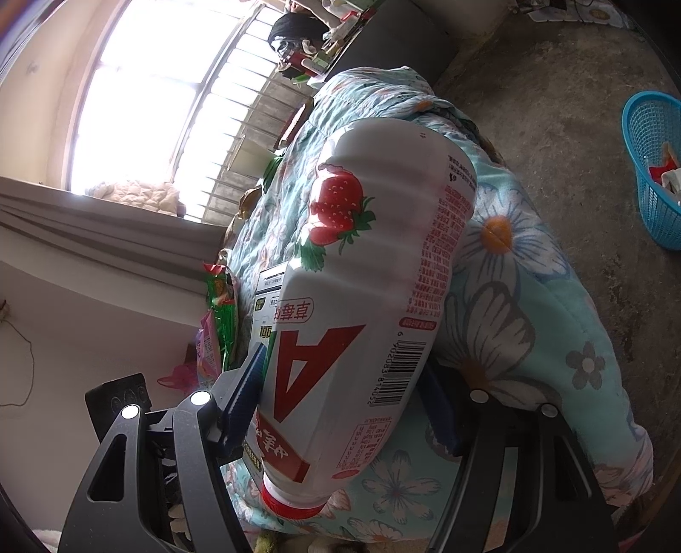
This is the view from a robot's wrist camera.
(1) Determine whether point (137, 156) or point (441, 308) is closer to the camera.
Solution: Point (441, 308)
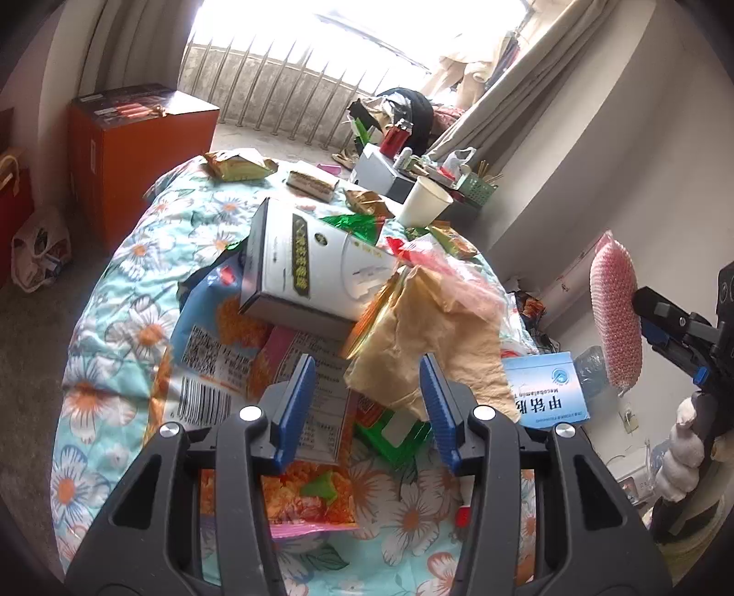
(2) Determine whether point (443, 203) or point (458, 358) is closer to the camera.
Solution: Point (458, 358)
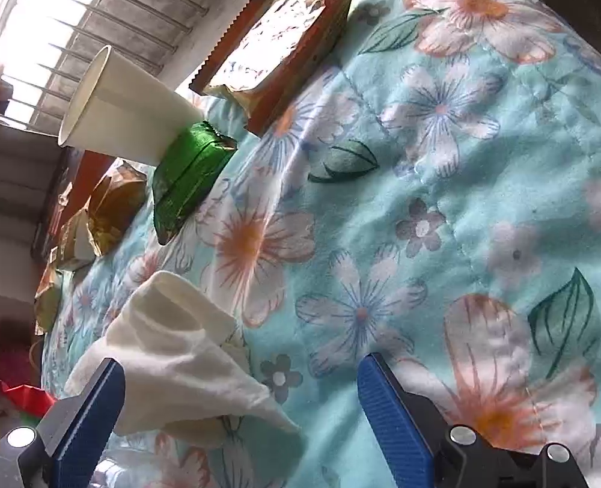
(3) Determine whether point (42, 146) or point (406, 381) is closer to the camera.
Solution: Point (406, 381)
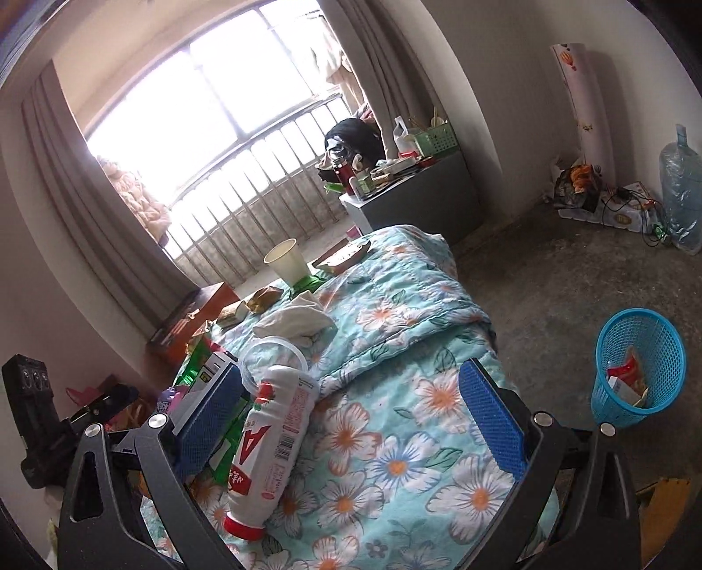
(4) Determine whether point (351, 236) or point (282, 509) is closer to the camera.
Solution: Point (282, 509)
